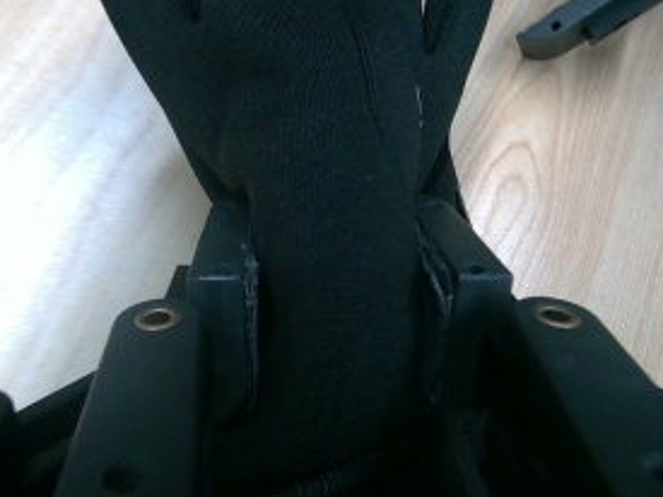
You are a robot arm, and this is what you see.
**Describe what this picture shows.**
A close-up view shows a black fabric item, apparently a glove, between two black gripper jaws above a light wood-grain surface.

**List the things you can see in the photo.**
A black fabric item that looks like a glove, black gripper jaws, a dark part in the upper right corner, and a light wood-grain surface.

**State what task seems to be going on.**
The gripper seems to be picking up or handling a piece of black fabric that looks like a glove.

**Need depth of the glove at <309, 97> from the camera. (in centimeters)**
8.4 centimetres or so.

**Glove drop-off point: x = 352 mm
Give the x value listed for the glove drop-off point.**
The glove drop-off point is listed at x = 352 mm.

**Can you tell me which is farther away, the spot at <39, 189> or the spot at <386, 32>?**
The farther one is the spot at <39, 189>.

**How far is the spot at <109, 365> to the glove at <309, 97> in centimeters?**
Approximately 5.0 centimetres.

